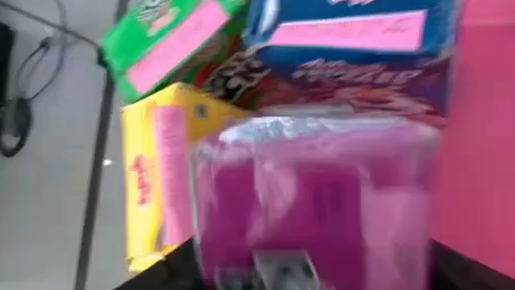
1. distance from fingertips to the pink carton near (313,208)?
The gap is 5 cm.
